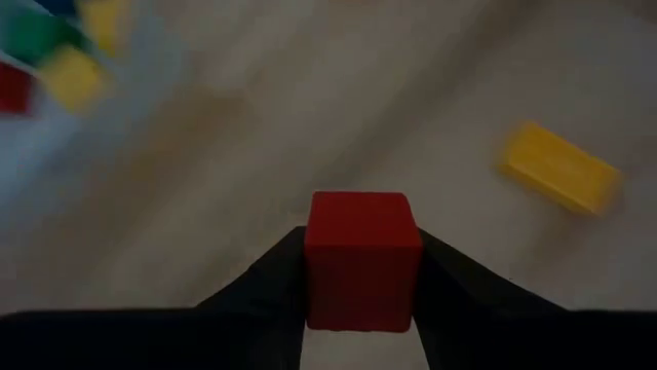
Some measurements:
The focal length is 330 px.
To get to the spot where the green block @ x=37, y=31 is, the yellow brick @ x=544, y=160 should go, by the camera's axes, 31.7 centimetres left, 8.0 centimetres up and 0.3 centimetres back.
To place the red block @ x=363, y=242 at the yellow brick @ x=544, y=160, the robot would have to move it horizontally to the right in the image.
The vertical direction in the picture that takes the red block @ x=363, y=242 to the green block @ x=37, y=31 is up.
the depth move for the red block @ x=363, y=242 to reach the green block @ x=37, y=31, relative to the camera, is farther
